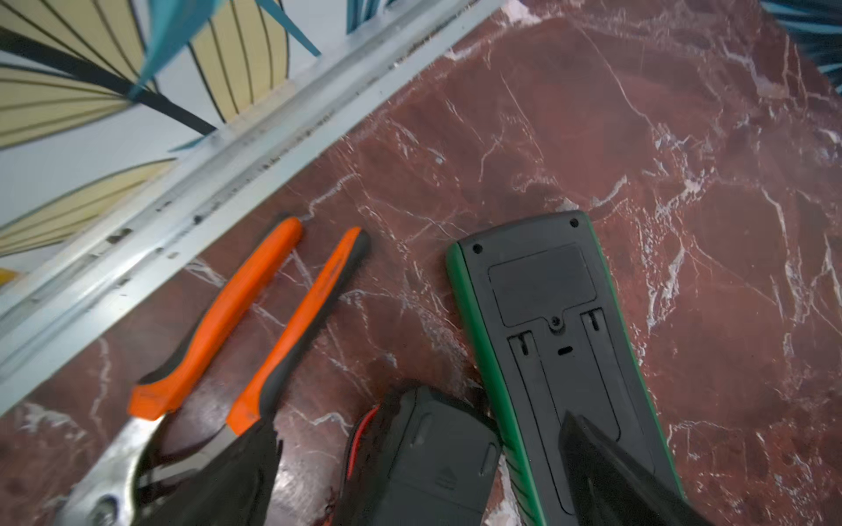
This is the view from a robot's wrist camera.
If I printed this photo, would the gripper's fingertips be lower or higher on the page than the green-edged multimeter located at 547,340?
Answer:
Lower.
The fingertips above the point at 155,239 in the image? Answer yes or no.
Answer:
No.
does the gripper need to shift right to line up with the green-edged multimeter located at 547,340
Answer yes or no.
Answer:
Yes.
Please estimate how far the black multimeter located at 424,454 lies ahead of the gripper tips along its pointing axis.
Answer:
Around 1.8 cm.
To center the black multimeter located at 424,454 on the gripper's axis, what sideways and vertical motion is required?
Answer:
0.2 cm right and 4.2 cm down.
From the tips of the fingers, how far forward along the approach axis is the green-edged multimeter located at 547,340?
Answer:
Around 5.8 cm.
